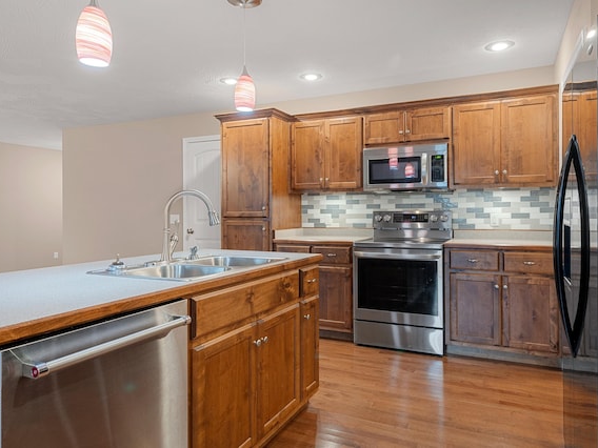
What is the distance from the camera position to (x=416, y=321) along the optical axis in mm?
3438

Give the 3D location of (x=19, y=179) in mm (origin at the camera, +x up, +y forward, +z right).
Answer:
(792, 7544, -4933)

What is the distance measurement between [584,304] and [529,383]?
1.88 meters

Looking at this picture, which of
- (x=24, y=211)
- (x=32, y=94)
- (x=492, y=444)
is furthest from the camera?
(x=24, y=211)

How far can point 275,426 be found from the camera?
2.01 meters

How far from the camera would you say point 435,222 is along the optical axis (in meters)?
3.88

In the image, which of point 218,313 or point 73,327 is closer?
point 73,327

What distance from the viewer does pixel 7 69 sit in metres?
3.81

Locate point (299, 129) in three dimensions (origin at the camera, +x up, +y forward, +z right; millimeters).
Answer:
(966, 4275, 8)

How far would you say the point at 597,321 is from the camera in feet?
3.74

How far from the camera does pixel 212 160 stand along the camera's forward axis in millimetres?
5163

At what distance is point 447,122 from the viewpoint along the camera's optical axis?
3618mm

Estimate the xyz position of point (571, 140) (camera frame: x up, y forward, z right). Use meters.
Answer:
(0.31, 1.52, 1.01)

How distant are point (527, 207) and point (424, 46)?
5.48ft

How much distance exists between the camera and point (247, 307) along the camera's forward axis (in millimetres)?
1802

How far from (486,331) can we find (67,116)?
5.51 meters

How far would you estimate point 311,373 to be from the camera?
2.39 meters

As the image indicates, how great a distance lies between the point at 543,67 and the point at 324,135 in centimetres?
200

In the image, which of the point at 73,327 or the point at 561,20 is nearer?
the point at 73,327

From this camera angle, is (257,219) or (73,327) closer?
(73,327)

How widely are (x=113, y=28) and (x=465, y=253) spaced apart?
3085 mm

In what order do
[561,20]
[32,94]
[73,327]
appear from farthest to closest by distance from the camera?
[32,94] > [561,20] > [73,327]

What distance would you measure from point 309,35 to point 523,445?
283 centimetres
